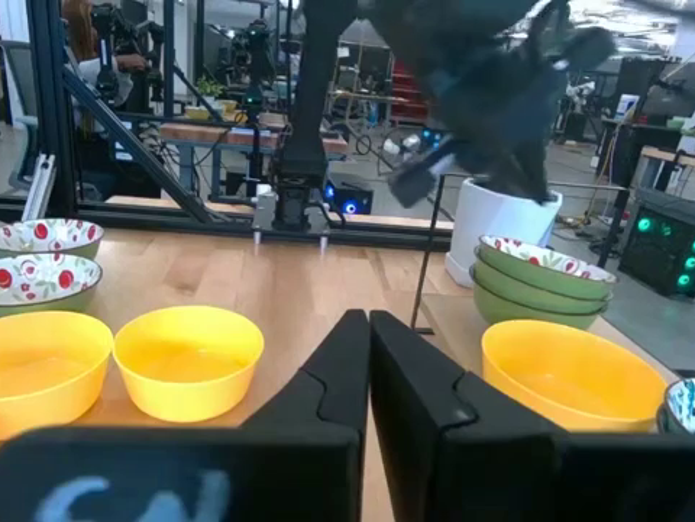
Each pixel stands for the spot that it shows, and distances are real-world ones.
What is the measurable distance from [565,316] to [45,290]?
0.53 m

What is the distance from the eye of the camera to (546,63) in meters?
0.31

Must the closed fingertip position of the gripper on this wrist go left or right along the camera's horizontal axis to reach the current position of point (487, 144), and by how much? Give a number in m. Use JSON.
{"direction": "right", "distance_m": 0.096}

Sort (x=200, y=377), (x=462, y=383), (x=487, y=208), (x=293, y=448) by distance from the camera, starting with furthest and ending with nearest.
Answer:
(x=487, y=208) → (x=200, y=377) → (x=462, y=383) → (x=293, y=448)

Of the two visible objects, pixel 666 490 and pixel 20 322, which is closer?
pixel 666 490

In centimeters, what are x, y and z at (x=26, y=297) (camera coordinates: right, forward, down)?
(-34.7, 48.3, 4.0)

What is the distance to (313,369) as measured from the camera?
0.07 m

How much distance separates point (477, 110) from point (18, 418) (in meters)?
0.37

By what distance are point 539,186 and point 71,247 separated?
56.5 centimetres

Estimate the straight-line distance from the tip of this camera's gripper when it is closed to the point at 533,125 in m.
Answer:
0.28

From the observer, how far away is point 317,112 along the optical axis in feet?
2.15

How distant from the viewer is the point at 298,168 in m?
0.71

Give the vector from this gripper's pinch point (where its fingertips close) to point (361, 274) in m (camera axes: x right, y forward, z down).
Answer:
(0.016, 0.602, 0.003)

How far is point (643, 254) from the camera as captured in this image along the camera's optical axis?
11.225 ft

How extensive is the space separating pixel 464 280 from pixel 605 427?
0.43m

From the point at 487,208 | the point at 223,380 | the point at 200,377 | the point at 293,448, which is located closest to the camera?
the point at 293,448

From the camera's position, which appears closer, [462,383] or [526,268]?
[462,383]

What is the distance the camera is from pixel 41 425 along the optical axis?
31.1 cm

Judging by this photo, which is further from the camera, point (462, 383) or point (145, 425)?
point (145, 425)

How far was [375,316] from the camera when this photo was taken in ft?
0.33

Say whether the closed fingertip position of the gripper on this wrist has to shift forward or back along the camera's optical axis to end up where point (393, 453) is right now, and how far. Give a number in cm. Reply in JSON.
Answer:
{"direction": "back", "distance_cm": 2.8}

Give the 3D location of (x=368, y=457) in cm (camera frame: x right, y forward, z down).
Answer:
(1.4, 33.2, 13.9)

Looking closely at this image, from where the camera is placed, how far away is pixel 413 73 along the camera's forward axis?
13.35 inches

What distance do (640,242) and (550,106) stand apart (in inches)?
144.99

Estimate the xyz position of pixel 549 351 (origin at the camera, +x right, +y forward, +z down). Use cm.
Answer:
(16.2, 38.7, 7.3)

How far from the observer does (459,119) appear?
1.104 feet

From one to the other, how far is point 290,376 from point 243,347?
0.170 ft
